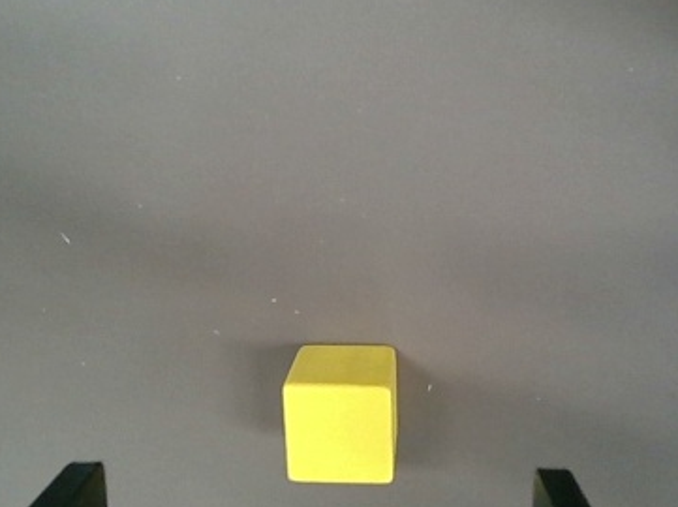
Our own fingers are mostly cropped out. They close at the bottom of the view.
* **forward reach from the fingertips to the yellow block:** 16 centimeters.
